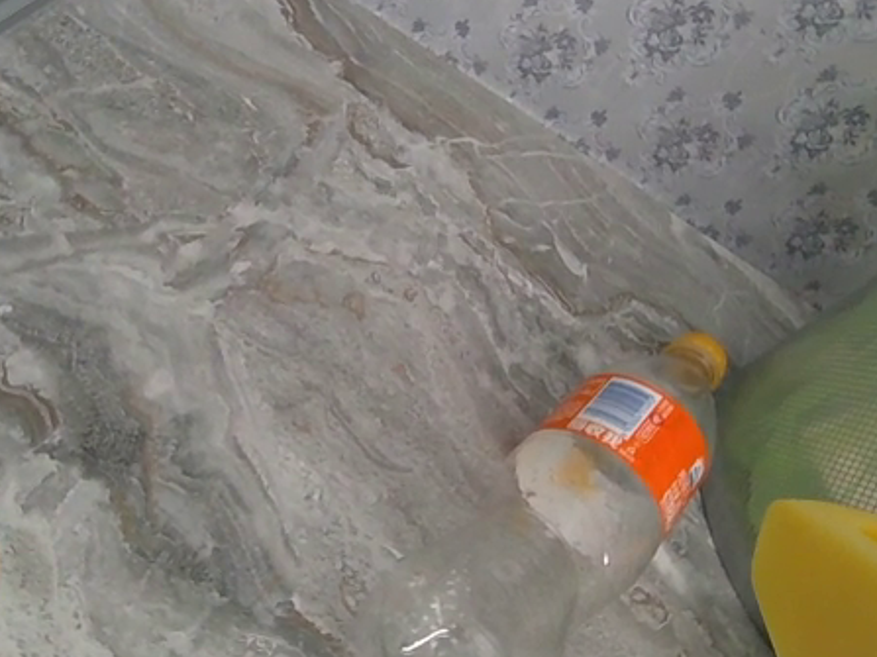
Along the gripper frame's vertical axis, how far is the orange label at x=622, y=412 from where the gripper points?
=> 13.4 cm down
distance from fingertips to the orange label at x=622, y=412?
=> 26.9 cm
